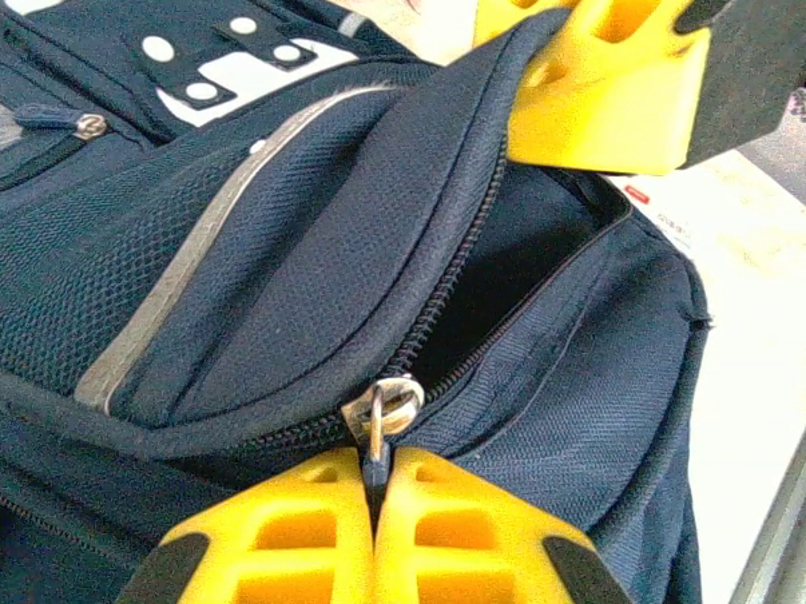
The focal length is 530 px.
Sliding the zipper track @ (x=320, y=430) over to the bag @ (x=234, y=213) would move it in the image in this vertical direction: up.
The gripper backs away from the bag @ (x=234, y=213) by moving to the right.
